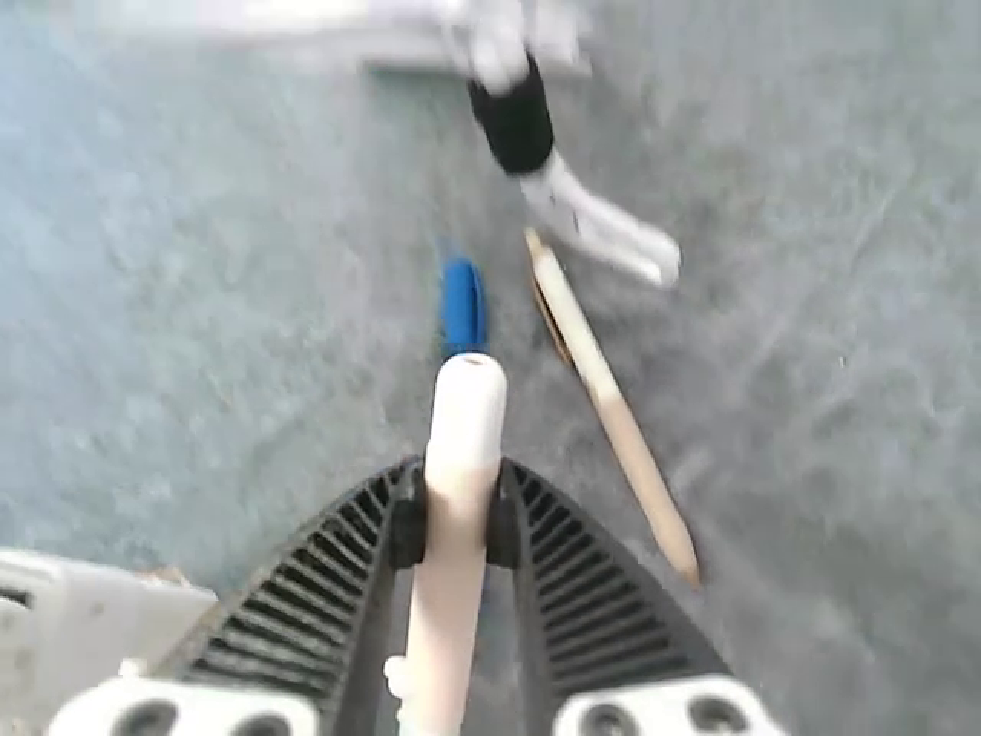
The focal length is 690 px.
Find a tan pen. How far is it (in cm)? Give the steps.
Position in the image: (557, 299)
Edges: (526, 237), (695, 586)
Apparent size = √((695 − 526)² + (586 − 237)²) = 388 px
Physical size ≈ 15.2 cm
Distance from the camera = focal length × physical size ÷ apparent size = 690 × 15.2 ÷ 388 = 27.0 cm
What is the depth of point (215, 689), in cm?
7.6
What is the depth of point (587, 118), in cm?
31.0
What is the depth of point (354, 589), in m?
0.10
